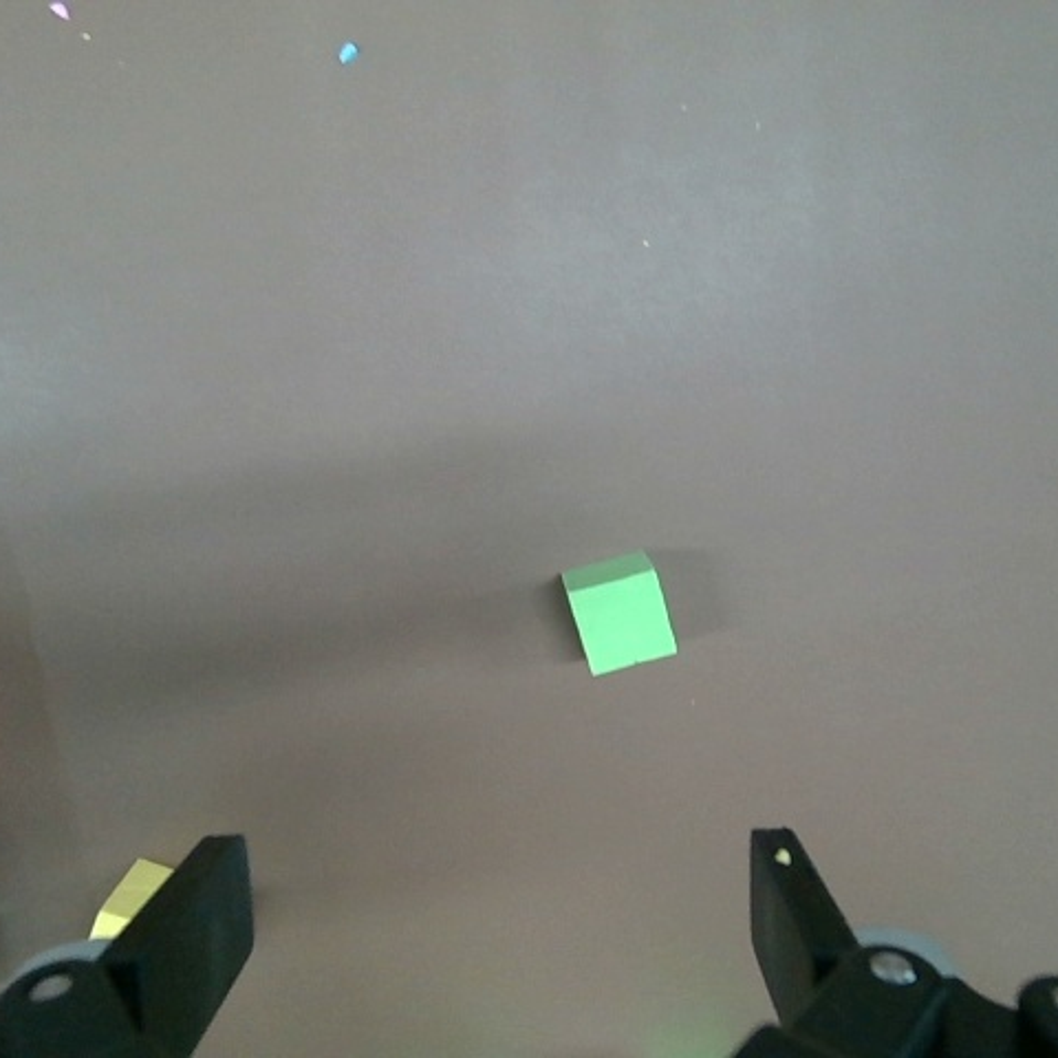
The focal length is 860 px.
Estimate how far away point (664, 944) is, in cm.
67.8
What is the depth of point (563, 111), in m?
0.543
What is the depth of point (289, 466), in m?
0.586
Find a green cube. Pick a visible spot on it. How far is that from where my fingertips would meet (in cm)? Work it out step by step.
Where the fingertips would meet: at (502, 842), depth ≈ 16.4 cm
Green cube: at (613, 596), depth ≈ 55.6 cm
Forward = object depth - fingertip depth = 55.6 - 16.4 = 39.2 cm
Right of the fingertips ≈ 4.7 cm
Down from the fingertips ≈ -1.8 cm
Distance = √(forward² + right² + down²) = √(39.2² + 4.7² + (-1.8)²) = 39.5 cm
